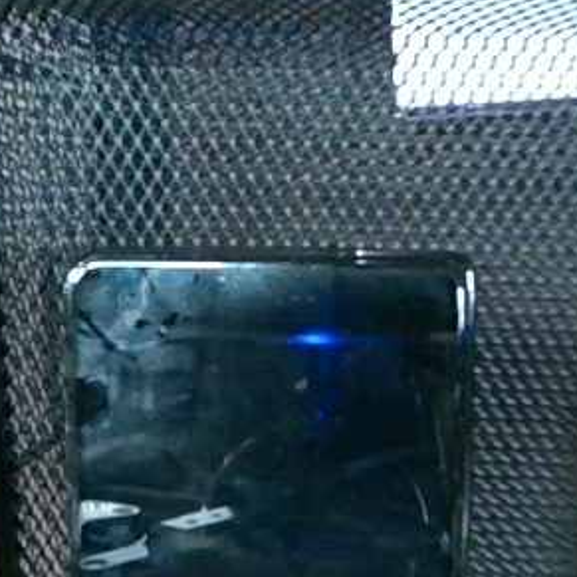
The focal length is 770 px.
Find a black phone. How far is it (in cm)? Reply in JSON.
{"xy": [268, 405], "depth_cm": 13.2}
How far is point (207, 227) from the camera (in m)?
0.26
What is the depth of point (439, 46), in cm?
23.2
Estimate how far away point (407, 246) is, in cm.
25.8
